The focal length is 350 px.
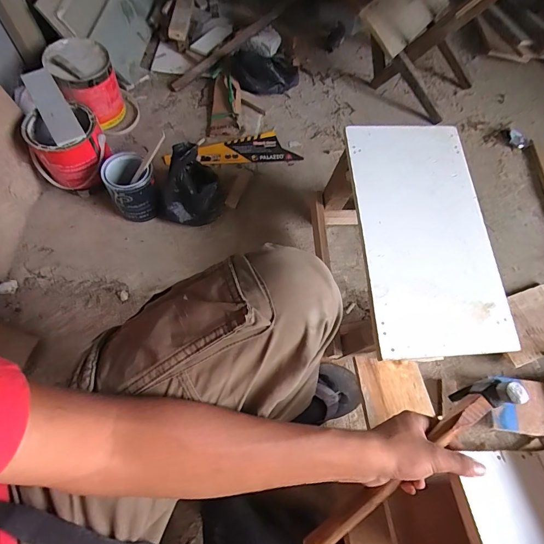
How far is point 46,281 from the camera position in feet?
2.64

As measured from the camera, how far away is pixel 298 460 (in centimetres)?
32.4

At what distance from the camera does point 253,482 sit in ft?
1.04

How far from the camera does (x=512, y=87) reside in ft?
3.86

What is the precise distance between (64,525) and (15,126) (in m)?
0.80

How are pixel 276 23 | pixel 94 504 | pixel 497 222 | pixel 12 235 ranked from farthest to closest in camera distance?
1. pixel 276 23
2. pixel 497 222
3. pixel 12 235
4. pixel 94 504

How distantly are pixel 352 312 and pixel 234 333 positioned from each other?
58.4cm

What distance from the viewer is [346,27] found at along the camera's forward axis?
1.27 meters

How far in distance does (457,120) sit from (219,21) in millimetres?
898

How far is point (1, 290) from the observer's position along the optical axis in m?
0.79

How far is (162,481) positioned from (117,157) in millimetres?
710

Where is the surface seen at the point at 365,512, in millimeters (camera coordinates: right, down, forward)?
(96, 247, 361)

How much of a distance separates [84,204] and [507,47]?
1.47 meters

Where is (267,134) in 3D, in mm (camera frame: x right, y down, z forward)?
(-13, -396, 1011)

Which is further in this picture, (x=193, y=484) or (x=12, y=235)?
(x=12, y=235)

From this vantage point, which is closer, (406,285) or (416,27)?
(406,285)

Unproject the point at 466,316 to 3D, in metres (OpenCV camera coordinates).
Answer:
(0.311, 0.071, 0.562)

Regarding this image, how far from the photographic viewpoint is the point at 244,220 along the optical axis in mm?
881

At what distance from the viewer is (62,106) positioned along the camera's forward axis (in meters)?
0.77

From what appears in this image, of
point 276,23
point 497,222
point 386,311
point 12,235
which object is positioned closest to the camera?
point 386,311

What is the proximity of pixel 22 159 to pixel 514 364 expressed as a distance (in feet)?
3.87

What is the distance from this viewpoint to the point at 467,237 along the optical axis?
0.61 m

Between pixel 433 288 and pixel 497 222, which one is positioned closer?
pixel 433 288
